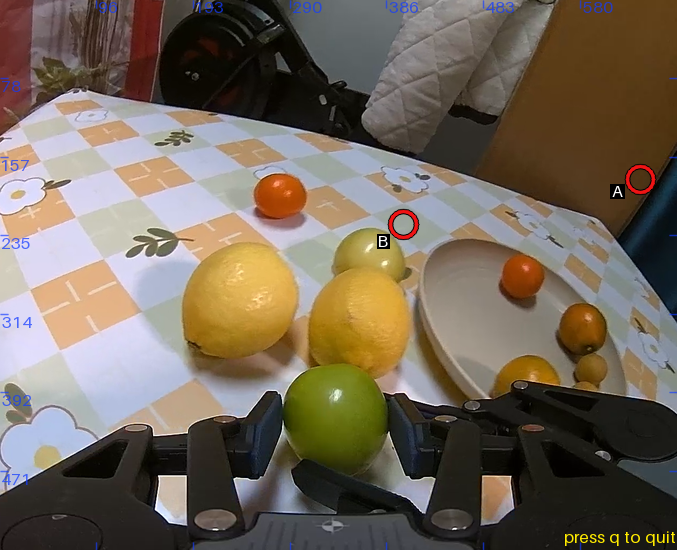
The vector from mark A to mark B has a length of 54.7 cm.
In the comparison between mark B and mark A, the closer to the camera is mark B.
